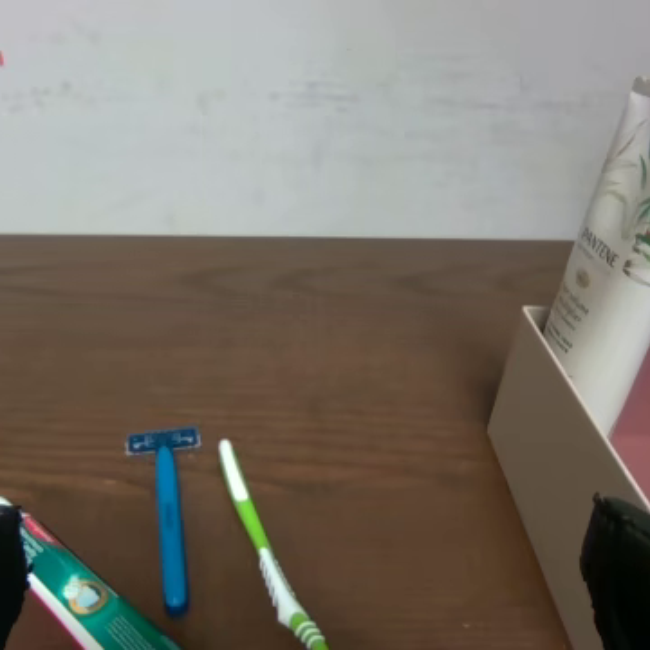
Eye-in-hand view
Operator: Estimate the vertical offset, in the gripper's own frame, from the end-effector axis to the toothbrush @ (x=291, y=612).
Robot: Shift 0.149 m down.
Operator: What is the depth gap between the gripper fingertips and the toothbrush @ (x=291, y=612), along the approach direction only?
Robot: The toothbrush @ (x=291, y=612): 0.100 m.
